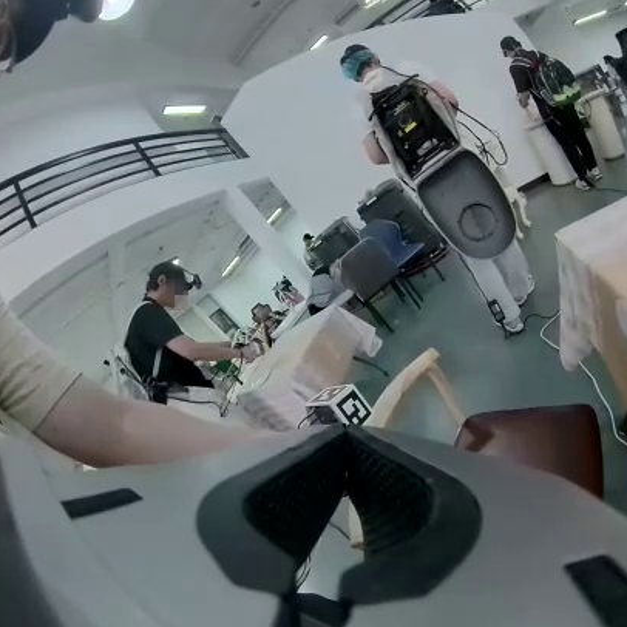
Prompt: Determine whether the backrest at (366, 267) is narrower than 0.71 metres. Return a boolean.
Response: True

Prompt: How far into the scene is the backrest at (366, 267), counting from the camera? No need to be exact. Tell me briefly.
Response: About 1.7 metres.

